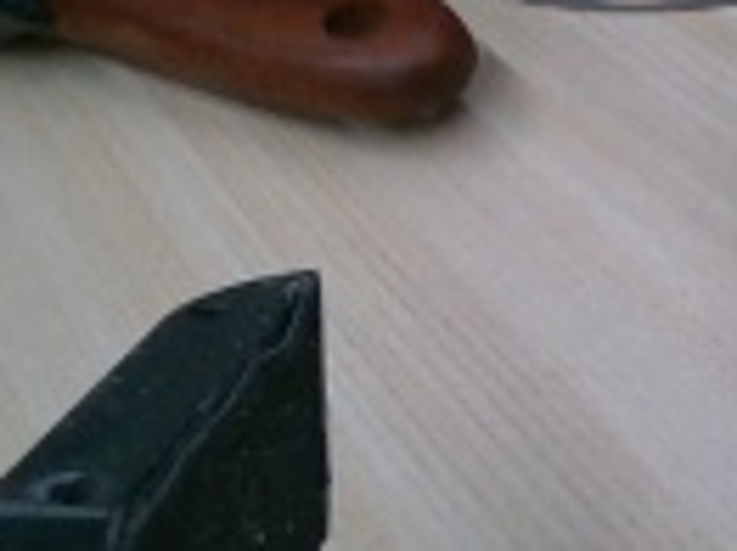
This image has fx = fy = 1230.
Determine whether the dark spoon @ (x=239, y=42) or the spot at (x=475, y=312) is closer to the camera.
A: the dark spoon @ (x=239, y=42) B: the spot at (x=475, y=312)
B
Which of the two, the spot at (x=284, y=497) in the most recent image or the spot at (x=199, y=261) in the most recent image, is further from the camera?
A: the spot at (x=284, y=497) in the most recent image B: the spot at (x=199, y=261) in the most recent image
B
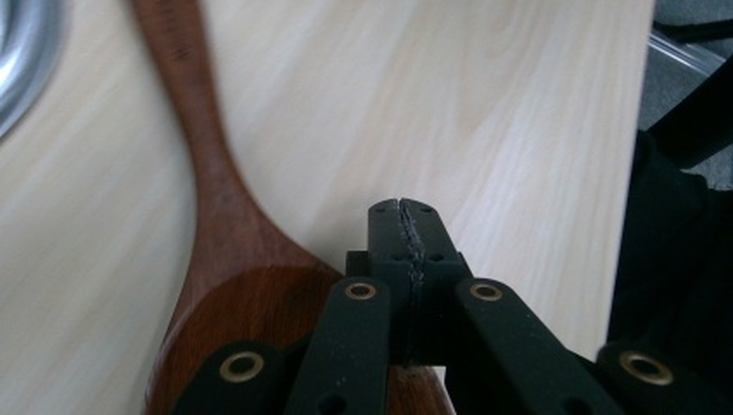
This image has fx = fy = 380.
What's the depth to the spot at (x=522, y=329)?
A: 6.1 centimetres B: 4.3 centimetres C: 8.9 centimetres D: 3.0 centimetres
A
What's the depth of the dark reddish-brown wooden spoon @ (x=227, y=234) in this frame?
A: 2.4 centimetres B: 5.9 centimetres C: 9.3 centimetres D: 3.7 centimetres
C
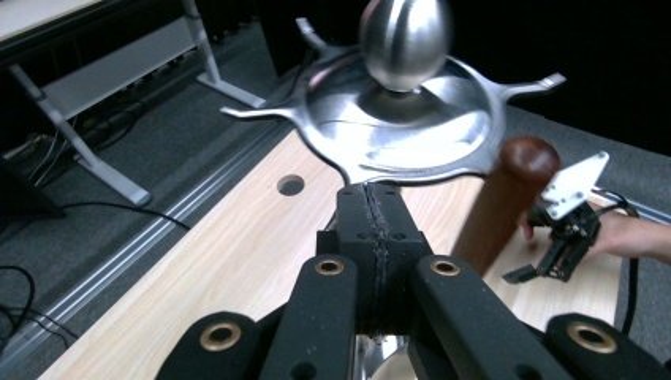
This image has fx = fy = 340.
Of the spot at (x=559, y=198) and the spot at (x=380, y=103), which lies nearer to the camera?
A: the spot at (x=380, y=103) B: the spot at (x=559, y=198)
A
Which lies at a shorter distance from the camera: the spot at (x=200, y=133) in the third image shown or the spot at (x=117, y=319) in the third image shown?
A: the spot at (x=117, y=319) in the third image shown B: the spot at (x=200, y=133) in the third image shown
A
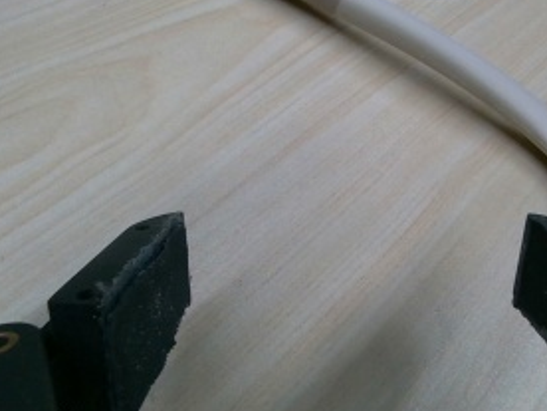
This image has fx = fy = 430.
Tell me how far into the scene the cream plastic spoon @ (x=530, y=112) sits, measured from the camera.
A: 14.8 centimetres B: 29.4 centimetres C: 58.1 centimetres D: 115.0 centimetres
A
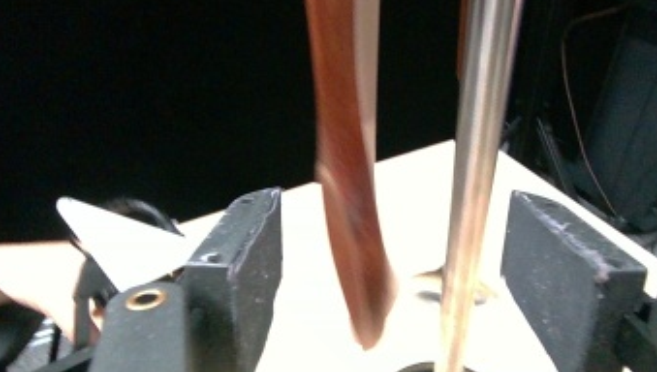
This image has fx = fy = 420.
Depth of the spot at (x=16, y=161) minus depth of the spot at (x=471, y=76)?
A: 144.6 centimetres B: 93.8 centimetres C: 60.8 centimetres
B
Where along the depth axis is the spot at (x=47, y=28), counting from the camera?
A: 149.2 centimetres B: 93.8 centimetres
B
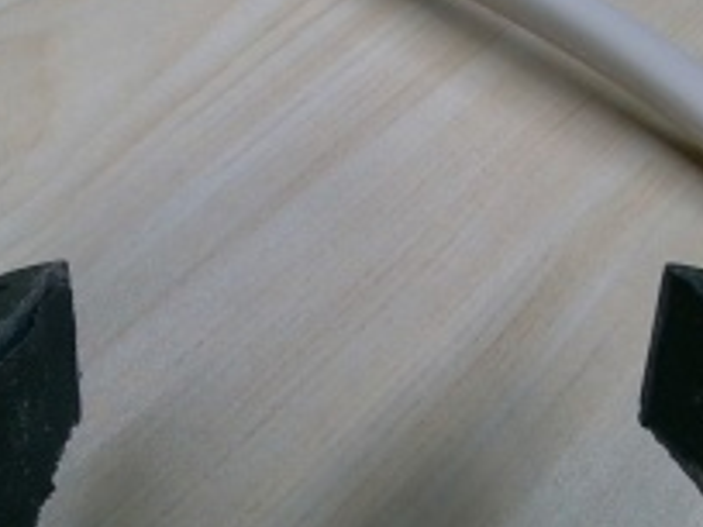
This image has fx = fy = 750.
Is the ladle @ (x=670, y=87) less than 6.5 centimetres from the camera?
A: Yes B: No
B
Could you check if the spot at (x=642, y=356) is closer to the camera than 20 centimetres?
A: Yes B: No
A
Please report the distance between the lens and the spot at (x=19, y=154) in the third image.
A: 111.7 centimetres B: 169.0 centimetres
B
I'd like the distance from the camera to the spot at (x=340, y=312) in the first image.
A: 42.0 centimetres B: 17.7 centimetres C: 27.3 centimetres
B
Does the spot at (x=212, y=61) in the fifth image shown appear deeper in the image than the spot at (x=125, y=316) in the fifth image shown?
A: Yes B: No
A
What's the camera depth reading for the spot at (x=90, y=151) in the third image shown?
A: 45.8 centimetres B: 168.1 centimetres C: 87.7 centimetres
B
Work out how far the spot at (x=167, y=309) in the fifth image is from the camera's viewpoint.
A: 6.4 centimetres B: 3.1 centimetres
A
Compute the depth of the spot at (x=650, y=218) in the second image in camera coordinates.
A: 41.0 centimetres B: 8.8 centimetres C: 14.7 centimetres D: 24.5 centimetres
D
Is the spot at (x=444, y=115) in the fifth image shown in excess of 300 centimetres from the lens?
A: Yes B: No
B
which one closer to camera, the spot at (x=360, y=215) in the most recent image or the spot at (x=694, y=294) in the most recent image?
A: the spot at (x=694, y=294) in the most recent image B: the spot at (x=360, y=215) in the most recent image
A
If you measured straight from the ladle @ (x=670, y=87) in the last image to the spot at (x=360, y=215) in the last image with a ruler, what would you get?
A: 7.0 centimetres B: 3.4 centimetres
A
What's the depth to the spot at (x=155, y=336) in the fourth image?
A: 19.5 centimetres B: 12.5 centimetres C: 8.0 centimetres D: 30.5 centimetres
C
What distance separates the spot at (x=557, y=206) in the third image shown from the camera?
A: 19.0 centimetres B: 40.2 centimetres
B
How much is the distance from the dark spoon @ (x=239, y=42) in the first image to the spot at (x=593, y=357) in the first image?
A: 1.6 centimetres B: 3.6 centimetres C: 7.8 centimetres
C
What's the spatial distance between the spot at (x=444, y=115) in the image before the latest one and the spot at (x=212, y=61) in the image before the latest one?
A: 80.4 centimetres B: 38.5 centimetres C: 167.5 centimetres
A
